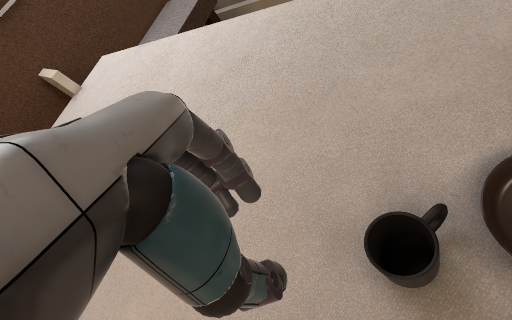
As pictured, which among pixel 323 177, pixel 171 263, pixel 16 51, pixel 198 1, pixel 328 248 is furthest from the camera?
pixel 198 1

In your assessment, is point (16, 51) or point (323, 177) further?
point (16, 51)

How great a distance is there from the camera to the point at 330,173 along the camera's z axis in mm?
492

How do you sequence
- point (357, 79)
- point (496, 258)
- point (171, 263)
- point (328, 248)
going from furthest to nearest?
point (357, 79) > point (328, 248) > point (496, 258) > point (171, 263)

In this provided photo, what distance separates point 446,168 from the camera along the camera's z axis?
40.1cm

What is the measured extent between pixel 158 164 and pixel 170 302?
522 millimetres

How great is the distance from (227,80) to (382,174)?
0.52m

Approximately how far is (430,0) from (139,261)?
0.70 metres

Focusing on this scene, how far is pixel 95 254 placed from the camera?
7.3 cm

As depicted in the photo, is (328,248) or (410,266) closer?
(410,266)

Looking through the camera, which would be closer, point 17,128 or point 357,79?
point 357,79

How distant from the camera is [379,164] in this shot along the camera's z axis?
45.4 centimetres

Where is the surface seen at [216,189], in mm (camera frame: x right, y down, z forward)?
(-32, 24, 232)

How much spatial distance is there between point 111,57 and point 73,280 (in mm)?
1675

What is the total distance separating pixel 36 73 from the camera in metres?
1.57

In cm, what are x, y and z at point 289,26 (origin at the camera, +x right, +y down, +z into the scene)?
(9.1, -36.4, 77.5)

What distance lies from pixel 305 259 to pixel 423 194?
195 mm

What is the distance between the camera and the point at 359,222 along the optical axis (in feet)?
1.40

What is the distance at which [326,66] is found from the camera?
62.5cm

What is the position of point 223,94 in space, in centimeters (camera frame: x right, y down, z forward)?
(-8.9, -18.0, 77.9)

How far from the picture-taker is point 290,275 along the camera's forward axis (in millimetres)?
441

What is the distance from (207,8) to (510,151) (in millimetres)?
1948

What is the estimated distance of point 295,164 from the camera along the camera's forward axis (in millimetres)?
539
